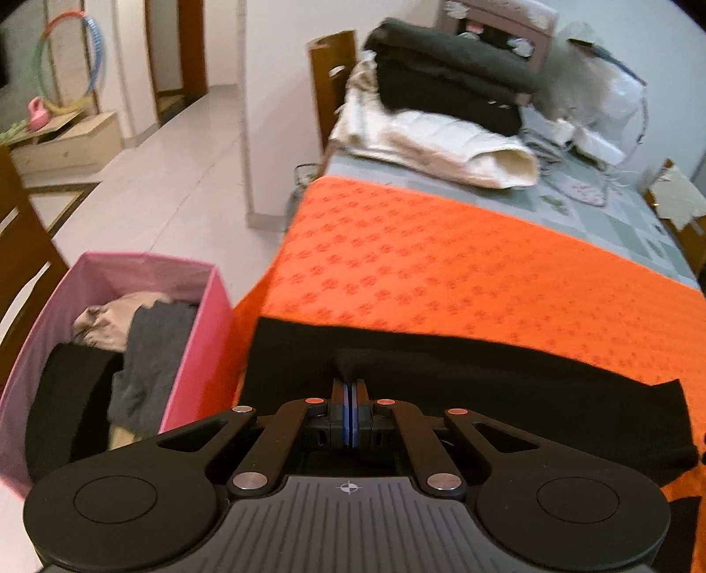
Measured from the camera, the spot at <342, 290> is 27.2 cm away.
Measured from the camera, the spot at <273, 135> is 105.8 cm away.
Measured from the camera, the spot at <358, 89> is 45.7 cm away.
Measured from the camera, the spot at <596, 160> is 58.0 cm away.
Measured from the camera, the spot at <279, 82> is 88.6 cm away.
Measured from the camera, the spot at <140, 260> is 42.9 cm away.
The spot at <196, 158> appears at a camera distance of 176.8 cm.
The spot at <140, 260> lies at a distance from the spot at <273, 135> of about 83.5 cm.
